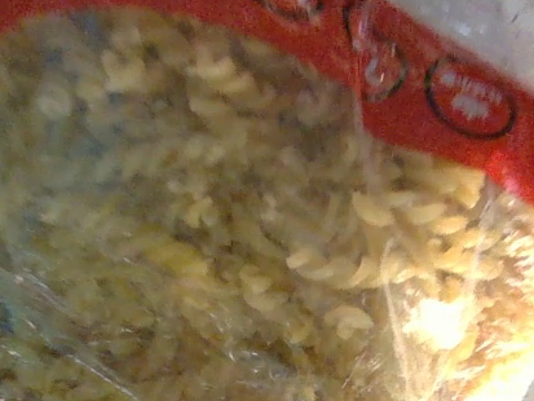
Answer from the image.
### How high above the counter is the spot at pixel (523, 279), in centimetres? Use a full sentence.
Relative to the counter, the height of the spot at pixel (523, 279) is 3.3 cm.

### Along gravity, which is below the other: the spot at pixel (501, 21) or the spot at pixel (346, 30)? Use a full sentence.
The one that's lower is the spot at pixel (501, 21).

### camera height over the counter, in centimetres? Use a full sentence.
The camera is 14.4 cm above the counter.

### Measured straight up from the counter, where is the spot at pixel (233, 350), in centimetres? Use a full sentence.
The spot at pixel (233, 350) is 4.3 cm above the counter.

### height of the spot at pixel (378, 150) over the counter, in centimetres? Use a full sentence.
The spot at pixel (378, 150) is 4.5 cm above the counter.

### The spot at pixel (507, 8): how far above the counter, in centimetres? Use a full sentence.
Relative to the counter, the height of the spot at pixel (507, 8) is 0.0 cm.

